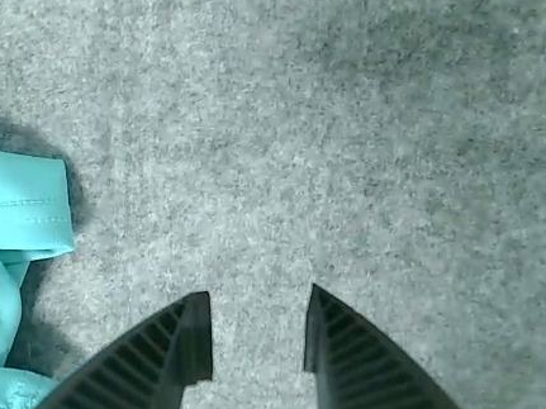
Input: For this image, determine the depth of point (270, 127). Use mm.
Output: 214
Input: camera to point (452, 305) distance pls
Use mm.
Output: 234
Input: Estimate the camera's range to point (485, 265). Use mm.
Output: 231
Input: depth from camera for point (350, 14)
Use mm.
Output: 206
